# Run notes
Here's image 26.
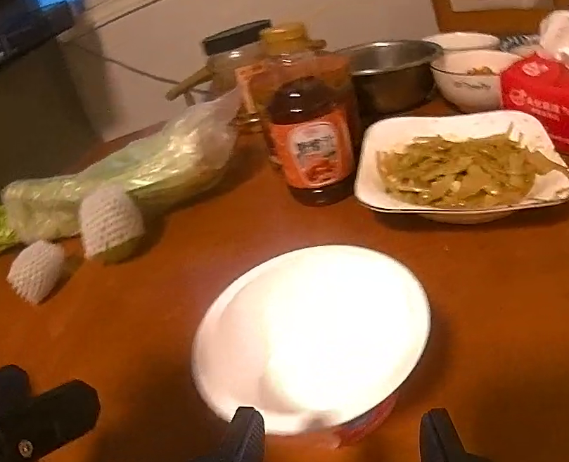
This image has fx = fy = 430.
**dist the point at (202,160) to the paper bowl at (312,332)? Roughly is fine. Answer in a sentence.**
A string stretched from the point at (202,160) to the paper bowl at (312,332) would measure 223 mm.

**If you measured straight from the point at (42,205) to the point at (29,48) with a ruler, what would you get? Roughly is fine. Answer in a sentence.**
Measured in 3D, the distance from the point at (42,205) to the point at (29,48) is 781 mm.

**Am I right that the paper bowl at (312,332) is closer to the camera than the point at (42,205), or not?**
yes

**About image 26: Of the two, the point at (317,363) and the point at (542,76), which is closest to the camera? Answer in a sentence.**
Measured from the camera, the closer of the point at (317,363) and the point at (542,76) is the point at (317,363).

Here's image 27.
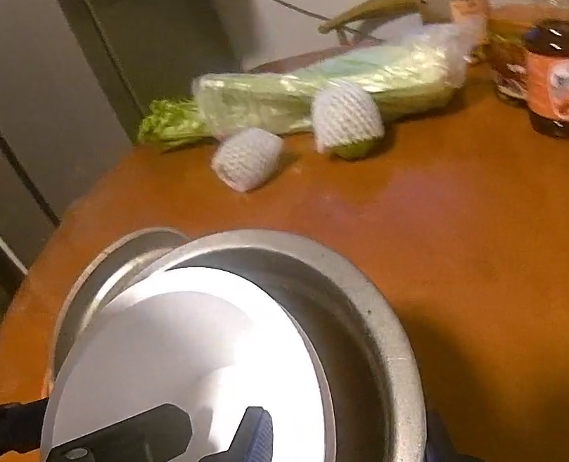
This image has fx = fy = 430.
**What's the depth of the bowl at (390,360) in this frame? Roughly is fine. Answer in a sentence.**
The bowl at (390,360) lies at roughly 108 mm from the camera.

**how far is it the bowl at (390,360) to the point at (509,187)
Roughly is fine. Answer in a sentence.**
The distance from the bowl at (390,360) to the point at (509,187) is 245 mm.

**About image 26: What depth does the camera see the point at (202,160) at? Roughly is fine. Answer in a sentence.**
The point at (202,160) appears at a camera distance of 395 mm.

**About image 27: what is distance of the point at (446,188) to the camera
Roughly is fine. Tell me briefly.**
The point at (446,188) sits 319 mm from the camera.

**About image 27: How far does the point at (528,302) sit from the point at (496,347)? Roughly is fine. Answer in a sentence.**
The point at (496,347) and the point at (528,302) are 37 mm apart.

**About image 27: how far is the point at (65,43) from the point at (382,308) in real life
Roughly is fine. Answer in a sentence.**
Measured in 3D, the distance from the point at (382,308) to the point at (65,43) is 1003 mm.

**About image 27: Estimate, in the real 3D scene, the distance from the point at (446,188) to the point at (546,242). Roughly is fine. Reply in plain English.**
Straight-line distance, the point at (446,188) to the point at (546,242): 96 mm.

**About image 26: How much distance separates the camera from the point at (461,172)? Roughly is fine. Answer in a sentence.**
Looking through the camera, the point at (461,172) is about 319 mm away.

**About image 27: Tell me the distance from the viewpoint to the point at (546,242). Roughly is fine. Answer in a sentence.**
The image puts the point at (546,242) at a depth of 242 mm.

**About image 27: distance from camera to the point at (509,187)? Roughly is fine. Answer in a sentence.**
Seen from the camera, the point at (509,187) lies at a depth of 296 mm.

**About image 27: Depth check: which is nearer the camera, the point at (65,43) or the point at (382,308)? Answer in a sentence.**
Of the point at (65,43) and the point at (382,308), the one in front from the camera's view is the point at (382,308).

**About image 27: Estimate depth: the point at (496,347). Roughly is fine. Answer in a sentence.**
The camera sees the point at (496,347) at a depth of 202 mm.

